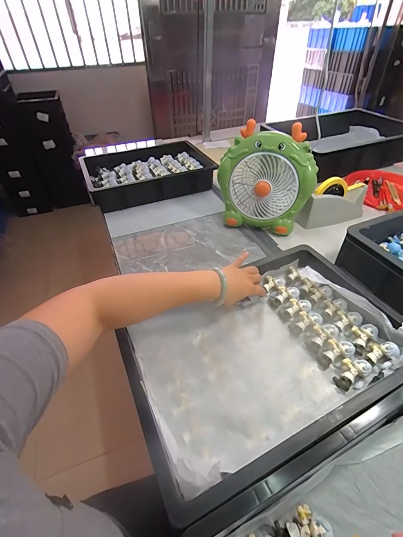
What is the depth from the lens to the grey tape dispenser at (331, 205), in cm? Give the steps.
Edge pixels: (296, 217), (363, 204)
Real size across the line of sight ≈ 20.9 cm
Size in the image = √((363 − 296)² + (217 − 204)²) = 68 px
Focal length ≈ 270 px
Depth = focal length × real size ÷ size in the image = 270 × 20.9 ÷ 68 = 83.0 cm
